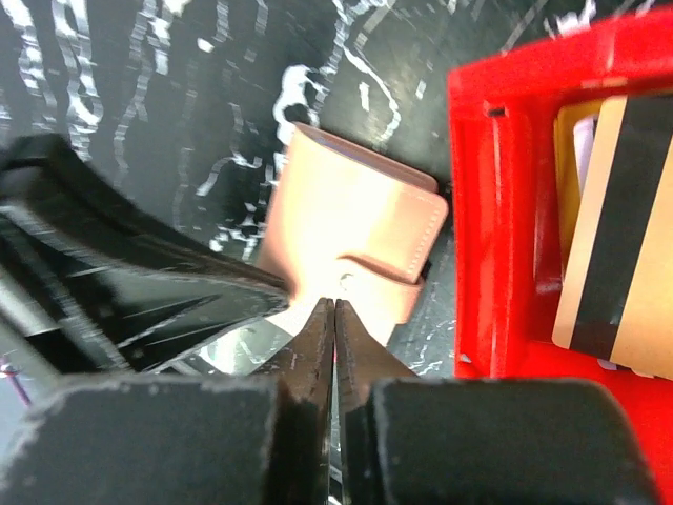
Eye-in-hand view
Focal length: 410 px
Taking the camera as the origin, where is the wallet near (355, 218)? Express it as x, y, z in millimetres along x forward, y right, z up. (176, 6, 16)
